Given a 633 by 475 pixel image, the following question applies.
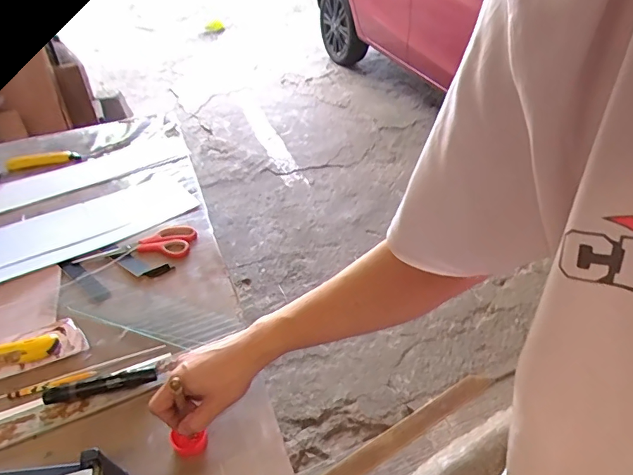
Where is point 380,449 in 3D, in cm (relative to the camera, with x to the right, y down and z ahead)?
(7.4, 24.8, 52.8)

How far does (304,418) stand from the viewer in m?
1.377

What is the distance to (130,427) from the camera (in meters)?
0.562

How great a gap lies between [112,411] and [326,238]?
144.0 centimetres

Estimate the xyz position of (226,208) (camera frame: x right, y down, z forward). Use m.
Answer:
(-0.435, -0.143, 2.193)

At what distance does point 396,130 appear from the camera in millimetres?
2701

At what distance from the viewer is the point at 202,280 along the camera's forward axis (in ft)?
2.437

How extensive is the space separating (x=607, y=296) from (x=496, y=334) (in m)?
1.483

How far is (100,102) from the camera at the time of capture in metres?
2.523

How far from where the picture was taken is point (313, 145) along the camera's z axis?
2583 mm

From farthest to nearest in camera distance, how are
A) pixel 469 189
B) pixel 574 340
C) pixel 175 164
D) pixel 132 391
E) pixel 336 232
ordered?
pixel 336 232
pixel 175 164
pixel 132 391
pixel 469 189
pixel 574 340

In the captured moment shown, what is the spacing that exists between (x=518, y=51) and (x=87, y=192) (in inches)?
36.90

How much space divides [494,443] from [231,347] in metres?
1.073

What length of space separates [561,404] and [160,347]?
0.521m

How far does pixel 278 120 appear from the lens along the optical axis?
2.843 meters

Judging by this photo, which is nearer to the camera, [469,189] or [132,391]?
[469,189]

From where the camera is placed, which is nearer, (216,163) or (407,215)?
(407,215)

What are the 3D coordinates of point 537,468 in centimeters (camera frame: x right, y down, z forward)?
(14.1, 14.7, 28.8)

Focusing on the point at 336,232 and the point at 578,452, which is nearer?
the point at 578,452

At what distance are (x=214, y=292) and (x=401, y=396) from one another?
36.31 inches

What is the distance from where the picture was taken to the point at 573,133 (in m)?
0.217

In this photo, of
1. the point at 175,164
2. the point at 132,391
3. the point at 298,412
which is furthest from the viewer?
the point at 298,412

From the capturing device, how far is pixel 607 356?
0.227 meters
